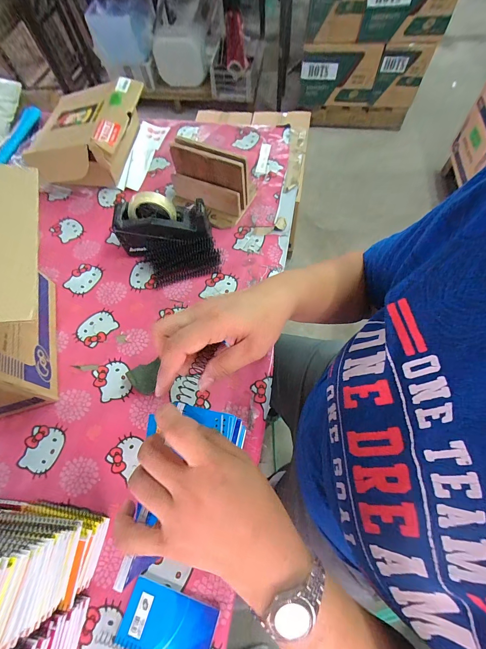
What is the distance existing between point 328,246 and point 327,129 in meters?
0.92

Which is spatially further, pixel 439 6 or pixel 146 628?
pixel 439 6

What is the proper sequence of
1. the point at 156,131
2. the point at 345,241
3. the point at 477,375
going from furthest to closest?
1. the point at 345,241
2. the point at 156,131
3. the point at 477,375

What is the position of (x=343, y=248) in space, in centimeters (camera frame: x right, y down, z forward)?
(55.7, -41.2, 161.6)

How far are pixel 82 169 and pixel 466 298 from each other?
835 millimetres

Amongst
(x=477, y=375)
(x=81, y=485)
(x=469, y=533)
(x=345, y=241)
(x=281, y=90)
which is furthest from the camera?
(x=281, y=90)

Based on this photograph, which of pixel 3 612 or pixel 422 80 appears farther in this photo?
pixel 422 80

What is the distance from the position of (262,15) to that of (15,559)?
2.75 m

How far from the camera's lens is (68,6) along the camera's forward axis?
6.072 ft

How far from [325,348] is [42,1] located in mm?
2568

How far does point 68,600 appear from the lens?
0.35 meters

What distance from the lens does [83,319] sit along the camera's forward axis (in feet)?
2.02

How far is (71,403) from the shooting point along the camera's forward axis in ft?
1.74

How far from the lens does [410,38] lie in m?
1.73

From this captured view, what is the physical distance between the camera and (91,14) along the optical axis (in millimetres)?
1691

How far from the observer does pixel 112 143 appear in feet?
2.32

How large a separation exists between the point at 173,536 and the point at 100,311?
0.54 meters

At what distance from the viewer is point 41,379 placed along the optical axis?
0.50 m

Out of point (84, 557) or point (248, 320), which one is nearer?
point (248, 320)

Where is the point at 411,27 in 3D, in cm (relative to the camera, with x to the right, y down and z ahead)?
(94.3, -164.7, 173.6)

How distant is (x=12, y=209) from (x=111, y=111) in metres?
0.45

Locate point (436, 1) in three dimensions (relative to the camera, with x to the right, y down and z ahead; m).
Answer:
(1.028, -1.700, 1.657)

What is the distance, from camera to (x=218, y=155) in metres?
0.63
